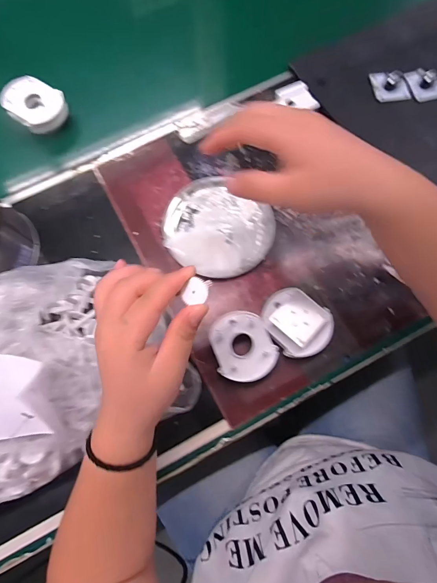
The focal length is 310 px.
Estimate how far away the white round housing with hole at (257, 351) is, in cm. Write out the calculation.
Opposite edges: (244, 311), (244, 383)
True size ≈ 7.7 cm
Size in the image = 383 - 311 = 72 px
Depth = focal length × true size / size in the image = 310 × 7.7 / 72 = 33.2 cm
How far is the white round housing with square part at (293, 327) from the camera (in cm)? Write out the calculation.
Opposite edges: (277, 291), (320, 352)
True size ≈ 7.9 cm
Size in the image = √((320 - 277)² + (352 - 291)²) = 75 px
Depth = focal length × true size / size in the image = 310 × 7.9 / 75 = 32.7 cm
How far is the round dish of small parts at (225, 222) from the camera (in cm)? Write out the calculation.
Opposite edges: (162, 227), (275, 227)
True size ≈ 13.8 cm
Size in the image = 275 - 162 = 113 px
Depth = focal length × true size / size in the image = 310 × 13.8 / 113 = 37.9 cm
